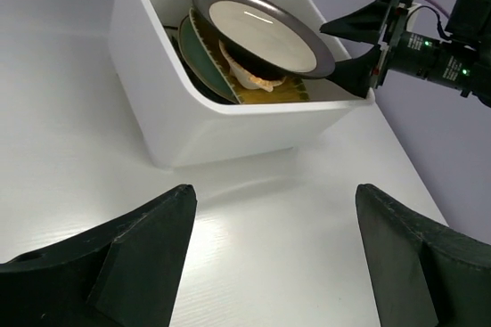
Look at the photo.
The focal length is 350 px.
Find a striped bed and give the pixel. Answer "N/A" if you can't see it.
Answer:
N/A
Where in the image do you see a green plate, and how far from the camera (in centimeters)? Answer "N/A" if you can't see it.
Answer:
200,58, 45.9 centimeters
